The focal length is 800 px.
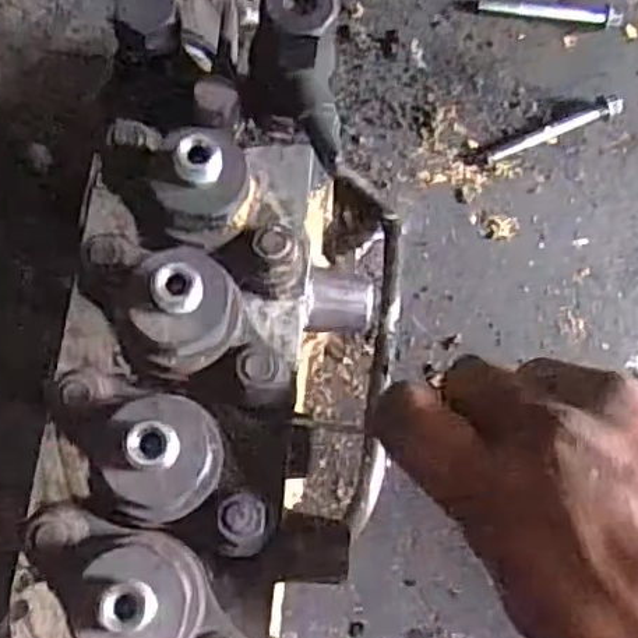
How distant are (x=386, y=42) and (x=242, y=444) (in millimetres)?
349

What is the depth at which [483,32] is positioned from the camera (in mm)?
518

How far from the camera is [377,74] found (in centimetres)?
51.4

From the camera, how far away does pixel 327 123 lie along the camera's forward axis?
0.844 ft

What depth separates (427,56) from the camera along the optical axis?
0.517 metres

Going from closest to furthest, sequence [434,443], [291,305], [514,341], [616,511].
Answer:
[616,511] → [434,443] → [291,305] → [514,341]

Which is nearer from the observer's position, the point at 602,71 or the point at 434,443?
the point at 434,443

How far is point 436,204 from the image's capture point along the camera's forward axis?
50.7 centimetres

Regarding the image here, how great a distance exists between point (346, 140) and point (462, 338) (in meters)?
0.144

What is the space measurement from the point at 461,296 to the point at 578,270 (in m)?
0.076

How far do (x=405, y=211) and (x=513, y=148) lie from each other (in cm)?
8.0

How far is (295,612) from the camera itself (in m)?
0.468

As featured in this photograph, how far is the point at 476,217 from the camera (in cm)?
50.7

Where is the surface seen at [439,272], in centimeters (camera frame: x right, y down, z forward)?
(7.5, -2.9, 50.2)

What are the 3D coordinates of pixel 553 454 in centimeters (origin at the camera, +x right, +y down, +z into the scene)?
(6.0, 3.5, 20.7)

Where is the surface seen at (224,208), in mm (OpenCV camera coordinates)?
(-29, -34, 247)

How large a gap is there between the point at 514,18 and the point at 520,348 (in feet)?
0.699

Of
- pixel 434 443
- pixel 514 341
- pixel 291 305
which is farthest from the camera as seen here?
pixel 514 341

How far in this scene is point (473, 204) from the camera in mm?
508

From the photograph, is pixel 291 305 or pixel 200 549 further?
pixel 291 305

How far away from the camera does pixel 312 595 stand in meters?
0.472

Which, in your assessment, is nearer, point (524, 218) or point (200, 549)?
point (200, 549)

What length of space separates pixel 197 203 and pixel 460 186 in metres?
0.297
